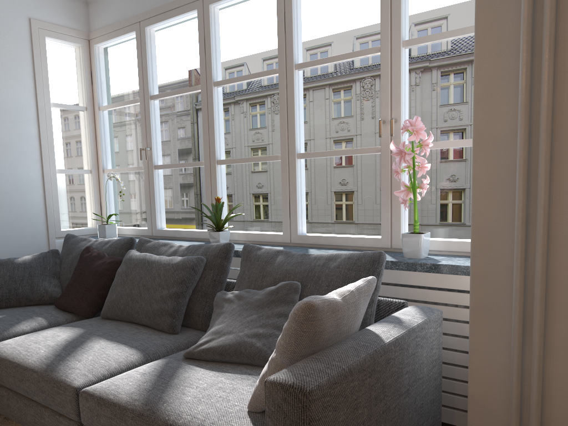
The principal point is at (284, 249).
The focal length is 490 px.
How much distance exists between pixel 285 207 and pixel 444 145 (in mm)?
1051

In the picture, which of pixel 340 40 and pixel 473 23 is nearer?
pixel 473 23

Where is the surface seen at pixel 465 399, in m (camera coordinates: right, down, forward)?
(0.83, 0.68, 2.23)

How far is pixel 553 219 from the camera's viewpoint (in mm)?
1380

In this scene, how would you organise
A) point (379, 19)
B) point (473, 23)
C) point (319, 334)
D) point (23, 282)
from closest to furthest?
point (319, 334), point (23, 282), point (379, 19), point (473, 23)

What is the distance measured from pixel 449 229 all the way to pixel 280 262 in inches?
2188

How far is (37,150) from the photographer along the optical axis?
12.7 ft

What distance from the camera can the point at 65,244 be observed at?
359 cm

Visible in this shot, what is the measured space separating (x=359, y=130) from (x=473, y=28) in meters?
58.9

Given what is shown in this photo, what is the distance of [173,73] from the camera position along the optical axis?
92.3ft

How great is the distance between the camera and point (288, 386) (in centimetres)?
130

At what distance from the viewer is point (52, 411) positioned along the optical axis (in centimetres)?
210

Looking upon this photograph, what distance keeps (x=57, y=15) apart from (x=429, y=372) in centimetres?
392

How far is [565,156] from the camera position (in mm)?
1344

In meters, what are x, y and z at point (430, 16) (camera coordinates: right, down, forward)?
(15.75, -25.17, 52.86)

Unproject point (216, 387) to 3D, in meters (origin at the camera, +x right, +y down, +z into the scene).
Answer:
(-0.25, 0.51, 1.83)

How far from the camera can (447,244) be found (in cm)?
252

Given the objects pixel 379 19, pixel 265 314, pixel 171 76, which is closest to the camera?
pixel 265 314

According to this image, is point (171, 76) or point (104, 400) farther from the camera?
point (171, 76)

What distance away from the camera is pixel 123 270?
9.50 feet

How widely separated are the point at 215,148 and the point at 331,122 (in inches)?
2340

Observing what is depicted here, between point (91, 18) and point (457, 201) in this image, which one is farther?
point (457, 201)

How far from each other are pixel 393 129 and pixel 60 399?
2023mm
